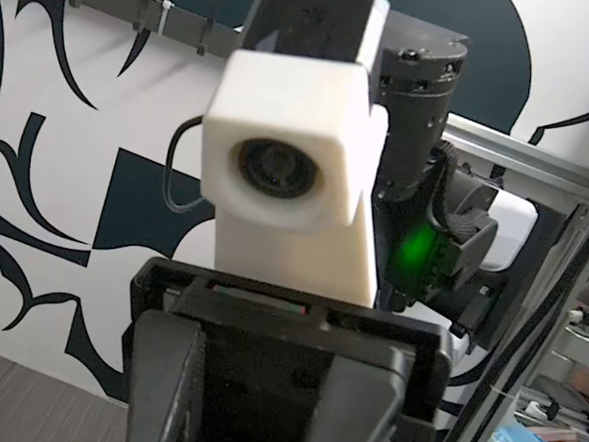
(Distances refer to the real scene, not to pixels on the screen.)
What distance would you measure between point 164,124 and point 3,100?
209 millimetres

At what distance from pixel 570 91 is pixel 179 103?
1.421 ft

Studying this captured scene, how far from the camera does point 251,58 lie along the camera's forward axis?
134 millimetres

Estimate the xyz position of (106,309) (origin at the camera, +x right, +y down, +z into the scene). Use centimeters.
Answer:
(-26.2, 11.5, 77.9)

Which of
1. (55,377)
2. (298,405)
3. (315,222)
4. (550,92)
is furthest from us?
(55,377)

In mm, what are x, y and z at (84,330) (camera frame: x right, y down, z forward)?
(-299, 145, 787)

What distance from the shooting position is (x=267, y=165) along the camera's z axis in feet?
0.477

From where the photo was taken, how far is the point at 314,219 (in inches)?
5.97

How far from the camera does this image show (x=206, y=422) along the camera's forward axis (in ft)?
0.634

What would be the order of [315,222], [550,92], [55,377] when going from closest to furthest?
[315,222] → [550,92] → [55,377]

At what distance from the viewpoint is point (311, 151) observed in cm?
13.4

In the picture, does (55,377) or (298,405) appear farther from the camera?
(55,377)

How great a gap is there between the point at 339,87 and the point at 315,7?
0.066 ft

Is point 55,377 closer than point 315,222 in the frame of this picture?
No

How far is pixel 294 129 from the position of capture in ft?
0.428

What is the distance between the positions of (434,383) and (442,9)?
1.895 feet

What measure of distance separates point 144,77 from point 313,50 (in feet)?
2.029

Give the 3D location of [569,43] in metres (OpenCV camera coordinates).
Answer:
(0.281, -0.171, 0.716)

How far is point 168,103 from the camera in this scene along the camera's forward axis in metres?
0.717

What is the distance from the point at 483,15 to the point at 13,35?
1.762 ft

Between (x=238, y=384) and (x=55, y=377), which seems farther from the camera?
(x=55, y=377)

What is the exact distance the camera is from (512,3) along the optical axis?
70.5 cm

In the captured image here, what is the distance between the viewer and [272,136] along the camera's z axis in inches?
5.24
